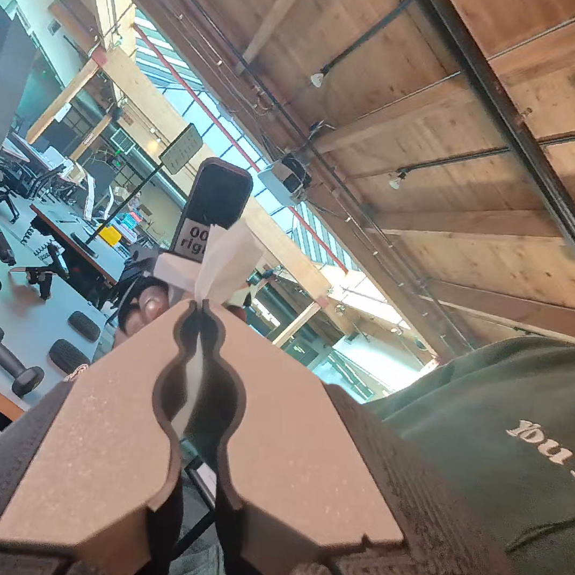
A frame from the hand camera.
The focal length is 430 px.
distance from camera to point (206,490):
0.920 metres
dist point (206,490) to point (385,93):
4.005 metres
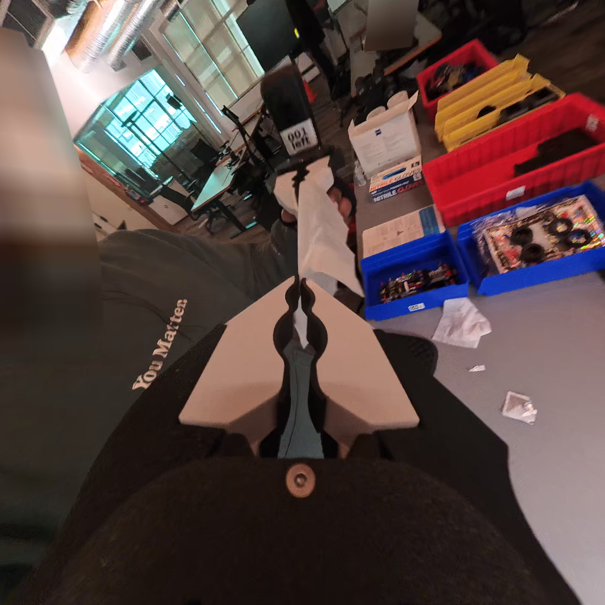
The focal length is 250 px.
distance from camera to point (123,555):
0.041 metres
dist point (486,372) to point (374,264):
0.460 metres
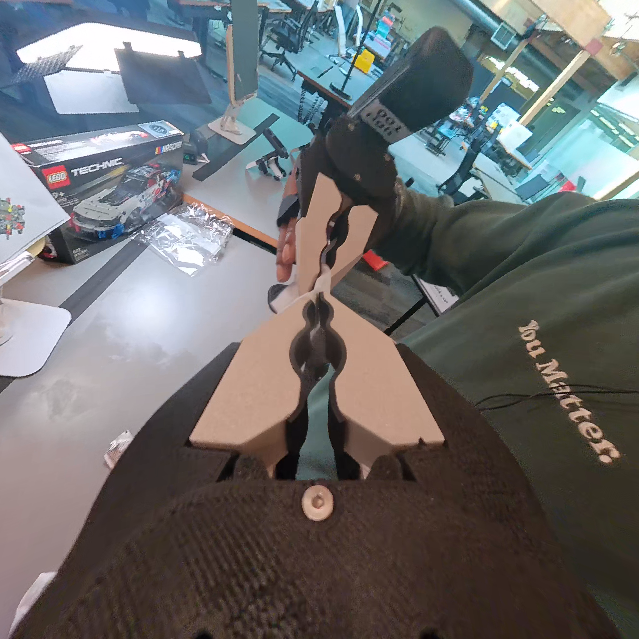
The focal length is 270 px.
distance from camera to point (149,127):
0.705 metres
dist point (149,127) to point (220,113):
3.020 metres
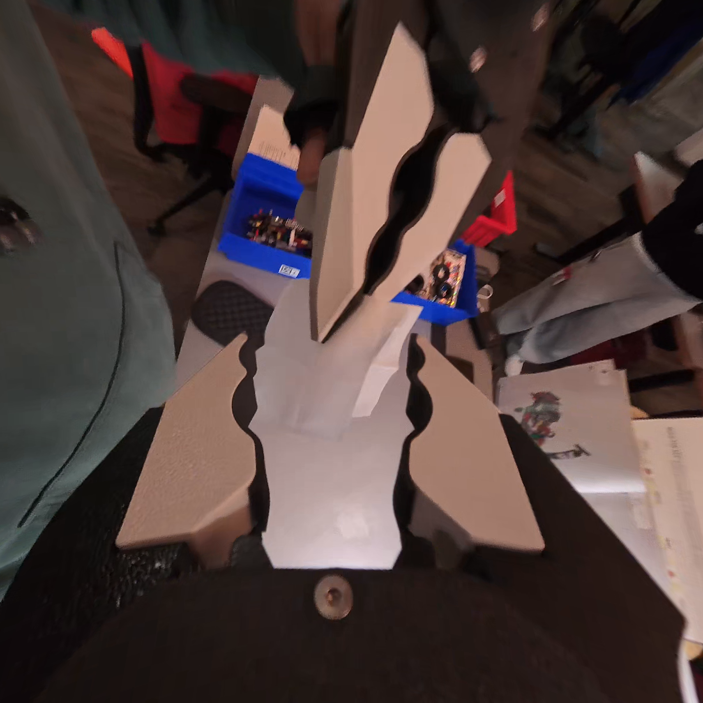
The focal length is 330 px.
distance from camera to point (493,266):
0.985 metres
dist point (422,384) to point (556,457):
0.578 metres
